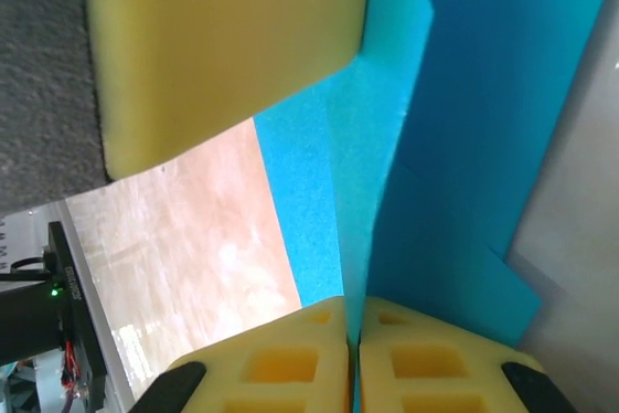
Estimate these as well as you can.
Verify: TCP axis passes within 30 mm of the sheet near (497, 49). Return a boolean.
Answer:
false
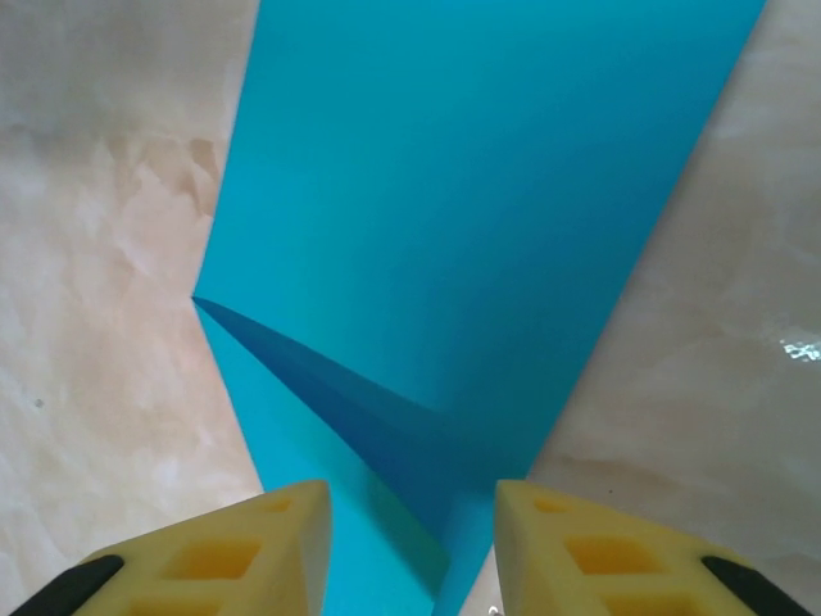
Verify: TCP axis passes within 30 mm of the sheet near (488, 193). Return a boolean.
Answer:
false
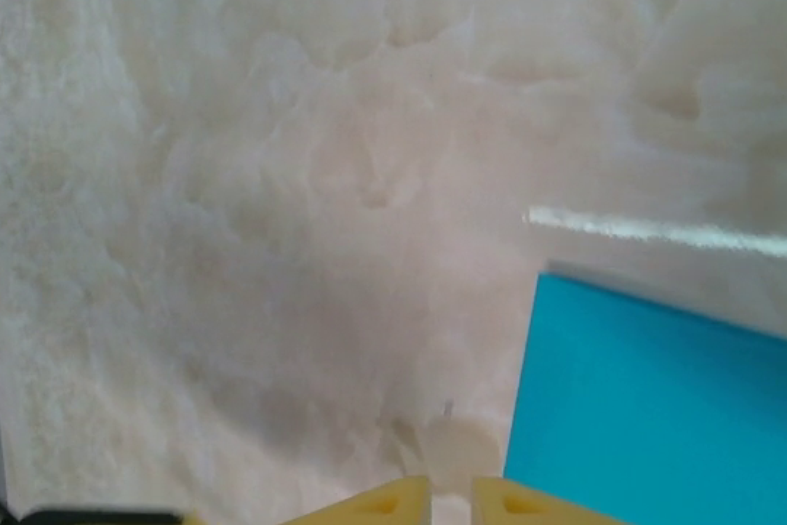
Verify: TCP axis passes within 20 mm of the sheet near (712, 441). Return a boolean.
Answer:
false
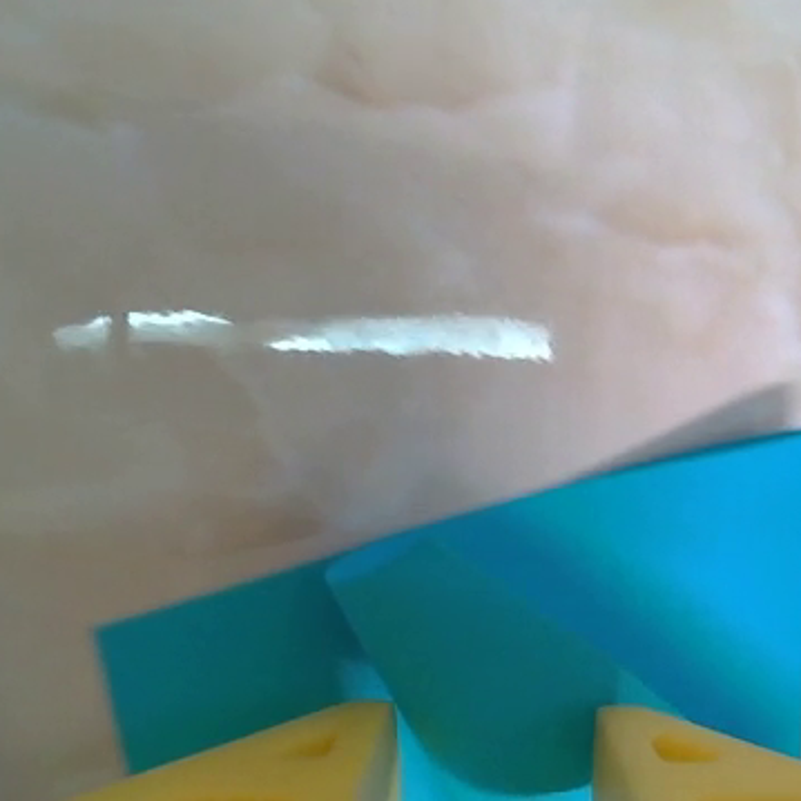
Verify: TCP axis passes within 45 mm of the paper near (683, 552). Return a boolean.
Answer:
true
